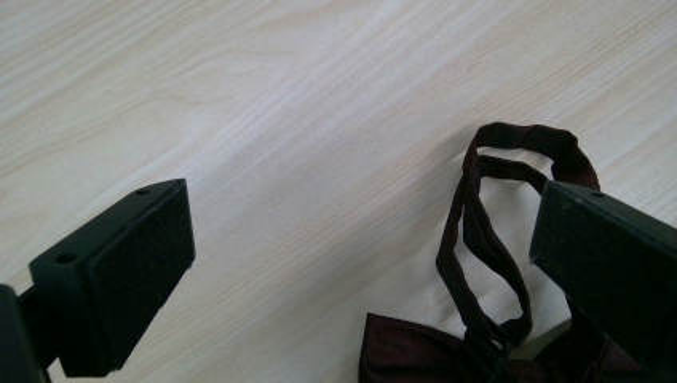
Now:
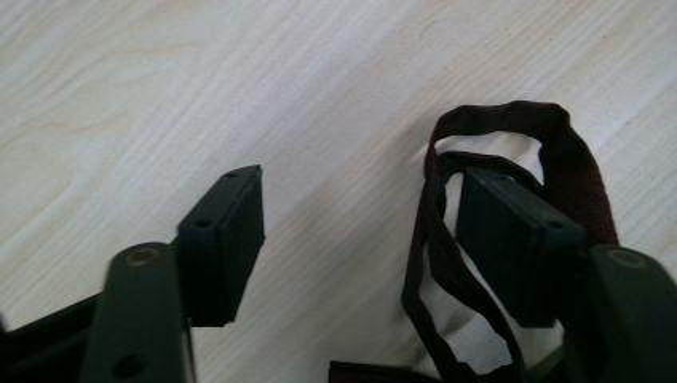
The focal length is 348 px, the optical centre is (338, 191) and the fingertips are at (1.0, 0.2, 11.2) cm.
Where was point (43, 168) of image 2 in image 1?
[160, 128]
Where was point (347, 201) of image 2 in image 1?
[396, 187]
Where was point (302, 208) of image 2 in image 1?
[360, 187]
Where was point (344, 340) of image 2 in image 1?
[379, 298]
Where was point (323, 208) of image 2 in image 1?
[377, 189]
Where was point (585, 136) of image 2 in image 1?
[589, 157]
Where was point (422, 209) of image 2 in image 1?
[458, 196]
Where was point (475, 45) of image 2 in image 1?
[508, 83]
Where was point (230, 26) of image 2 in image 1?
[323, 43]
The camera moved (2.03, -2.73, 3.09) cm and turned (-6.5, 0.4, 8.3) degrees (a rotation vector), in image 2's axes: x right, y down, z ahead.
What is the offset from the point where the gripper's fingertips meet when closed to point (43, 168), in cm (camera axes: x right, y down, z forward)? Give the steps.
In image 1: (160, 128)
Lens distortion: small
Corrected for the turn = (160, 128) rotated by (6.5, -0.4, -8.3) degrees = (142, 114)
Parallax in x = 142 - 43 = 99 px
Pixels from centre = 142 - 338 = -196 px
Depth = (focal length · move right - pixels from centre · move ahead) / parallax = (348 · 2.03 - (-196) · 3.09) / 99 = (706.44 - (-605.64)) / 99 = 1312.08 / 99 = 13.3 cm
Right of the camera = (x - centre x) · depth / focal length = (43 - 338) · 13.3 / 348 = -11.3 cm
Down from the camera = (y - centre y) · depth / focal length = (168 - 191) · 13.3 / 348 = -0.9 cm
From the fingertips = (right, down, depth) - fingertips = (-11.3, -0.9, 13.3) - (1.0, 0.2, 11.2) = (-12.3, -1.1, 2.1) cm
Would the fingertips close on that exact spot? no
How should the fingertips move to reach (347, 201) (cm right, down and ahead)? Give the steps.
In image 1: (396, 187)
Lens distortion: small
Corrected for the turn = (396, 187) rotated by (6.5, -0.4, -8.3) degrees = (390, 139)
Parallax in y = 139 - 201 = -62 px
Pixels from centre = 139 - 191 = -52 px
Depth = (focal length · move down - pixels from centre · move ahead) / parallax = (348 · (-2.73) - (-52) · 3.09) / (-62) = (-950.04 - (-160.68)) / (-62) = -789.36 / (-62) = 12.7 cm
Right of the camera = (x - centre x) · depth / focal length = (347 - 338) · 12.7 / 348 = 0.3 cm
Down from the camera = (y - centre y) · depth / focal length = (201 - 191) · 12.7 / 348 = 0.4 cm
From the fingertips = (right, down, depth) - fingertips = (0.3, 0.4, 12.7) - (1.0, 0.2, 11.2) = (-0.7, 0.2, 1.5) cm
Would the fingertips close on that exact spot? maybe
